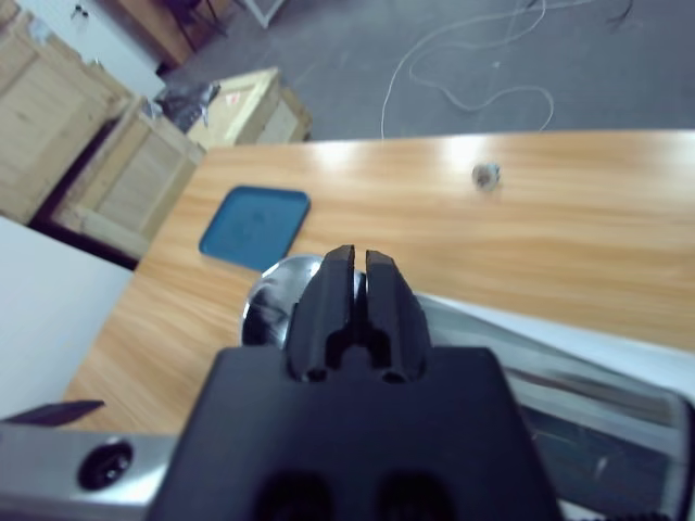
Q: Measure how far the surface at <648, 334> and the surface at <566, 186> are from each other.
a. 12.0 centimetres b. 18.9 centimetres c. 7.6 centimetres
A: b
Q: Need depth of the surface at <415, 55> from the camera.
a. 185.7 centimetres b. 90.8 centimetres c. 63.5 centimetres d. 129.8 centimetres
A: a
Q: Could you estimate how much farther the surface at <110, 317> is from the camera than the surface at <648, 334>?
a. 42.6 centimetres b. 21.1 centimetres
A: a
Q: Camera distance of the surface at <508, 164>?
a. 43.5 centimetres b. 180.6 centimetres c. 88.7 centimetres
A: a
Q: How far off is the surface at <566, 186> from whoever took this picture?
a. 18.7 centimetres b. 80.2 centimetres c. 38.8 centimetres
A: c
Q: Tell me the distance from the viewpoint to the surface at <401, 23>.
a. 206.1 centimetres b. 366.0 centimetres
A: a
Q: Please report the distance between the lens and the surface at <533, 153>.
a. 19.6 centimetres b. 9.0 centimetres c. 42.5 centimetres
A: c
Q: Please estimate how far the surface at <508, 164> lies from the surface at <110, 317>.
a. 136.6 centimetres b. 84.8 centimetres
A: b
